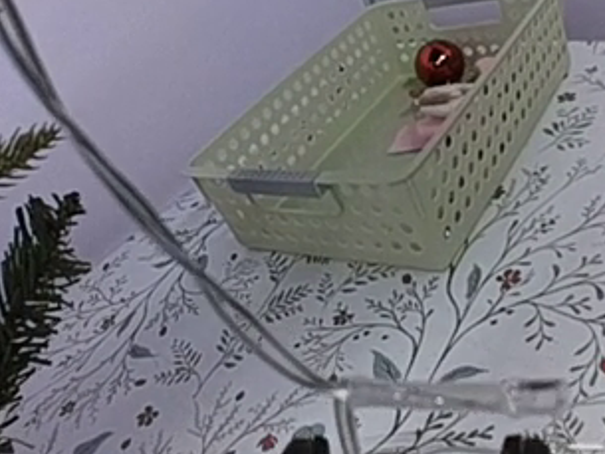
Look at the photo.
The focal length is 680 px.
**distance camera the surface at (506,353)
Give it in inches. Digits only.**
13.4

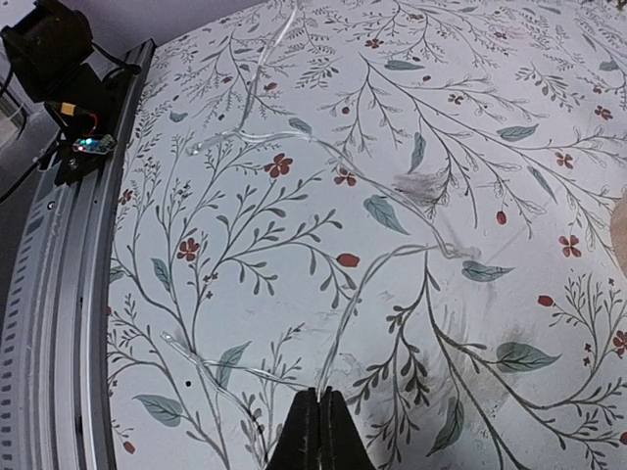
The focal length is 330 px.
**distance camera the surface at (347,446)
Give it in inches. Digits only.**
2.5

